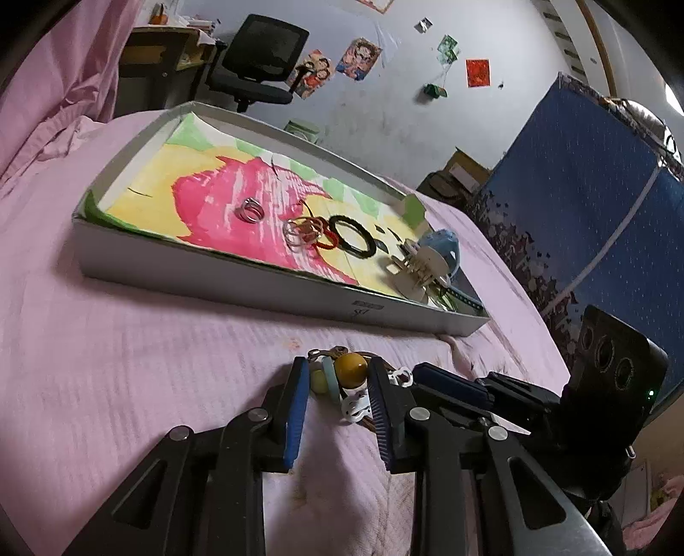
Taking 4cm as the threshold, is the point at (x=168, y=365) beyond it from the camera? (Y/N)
Y
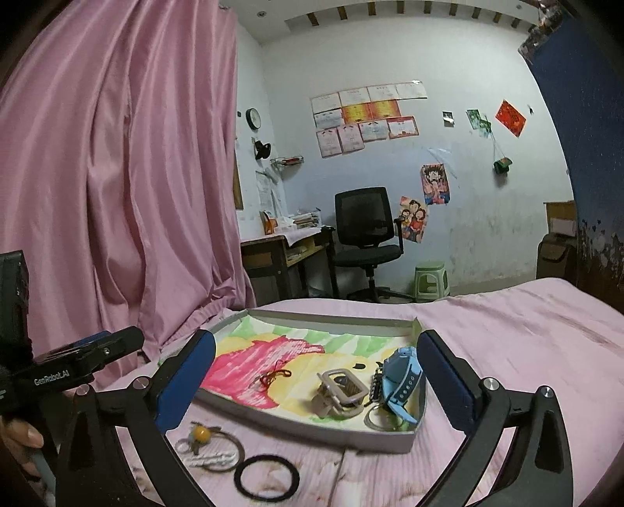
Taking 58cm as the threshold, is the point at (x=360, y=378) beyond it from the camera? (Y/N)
N
